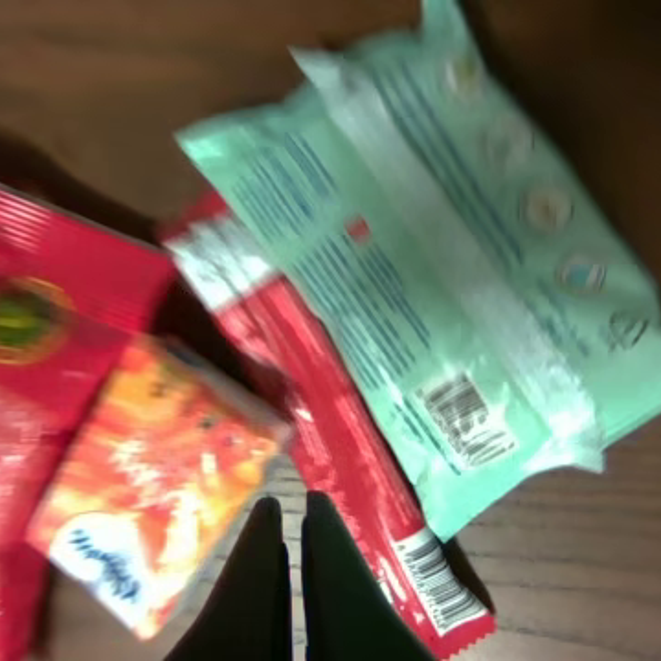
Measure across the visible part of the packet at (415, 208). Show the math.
Actual size ≈ 13.2 cm
Opposite edges: (305, 51), (597, 468)
Apparent size = sqrt((597 - 305)^2 + (468 - 51)^2) = 509 px
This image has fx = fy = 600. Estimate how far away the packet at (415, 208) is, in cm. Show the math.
Distance = focal length * actual size / apparent size = 600 * 13.2 / 509 = 15.6 cm
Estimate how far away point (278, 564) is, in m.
0.07
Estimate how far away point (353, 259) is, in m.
0.15
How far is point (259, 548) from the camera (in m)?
0.07
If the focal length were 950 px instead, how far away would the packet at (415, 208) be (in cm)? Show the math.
Distance = focal length * actual size / apparent size = 950 * 13.2 / 509 = 24.6 cm
